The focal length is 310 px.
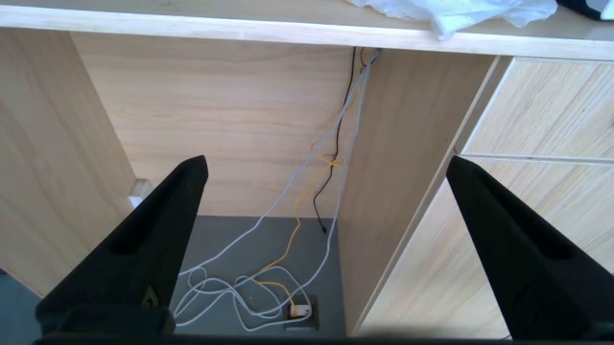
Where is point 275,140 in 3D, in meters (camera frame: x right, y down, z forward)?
(-0.104, -0.122, 1.018)

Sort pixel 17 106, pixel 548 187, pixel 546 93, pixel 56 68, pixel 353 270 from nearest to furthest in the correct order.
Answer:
pixel 546 93 → pixel 548 187 → pixel 17 106 → pixel 56 68 → pixel 353 270

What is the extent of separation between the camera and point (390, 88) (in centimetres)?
64.2

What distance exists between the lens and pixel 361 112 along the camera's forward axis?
34.25 inches

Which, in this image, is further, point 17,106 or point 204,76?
point 204,76

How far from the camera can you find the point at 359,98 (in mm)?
868

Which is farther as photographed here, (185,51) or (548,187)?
(185,51)

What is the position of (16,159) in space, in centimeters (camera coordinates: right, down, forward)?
(-59.2, -4.0, 64.4)

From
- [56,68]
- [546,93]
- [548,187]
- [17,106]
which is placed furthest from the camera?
[56,68]

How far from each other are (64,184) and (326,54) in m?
0.724

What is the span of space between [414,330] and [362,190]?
1.309ft

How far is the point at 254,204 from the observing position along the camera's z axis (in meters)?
1.248

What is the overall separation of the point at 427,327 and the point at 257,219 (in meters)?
0.718

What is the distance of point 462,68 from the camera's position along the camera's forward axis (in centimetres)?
37.8

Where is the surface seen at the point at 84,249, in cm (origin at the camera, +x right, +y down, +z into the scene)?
(-61.2, 19.4, 86.9)

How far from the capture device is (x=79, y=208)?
0.833m

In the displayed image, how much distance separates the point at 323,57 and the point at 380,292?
58.5 centimetres

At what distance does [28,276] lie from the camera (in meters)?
0.702

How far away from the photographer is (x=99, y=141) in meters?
0.907

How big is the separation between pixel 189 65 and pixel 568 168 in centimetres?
82.5

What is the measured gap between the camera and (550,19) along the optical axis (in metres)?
0.315

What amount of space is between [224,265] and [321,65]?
77.7 centimetres

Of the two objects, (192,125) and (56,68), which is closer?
(56,68)
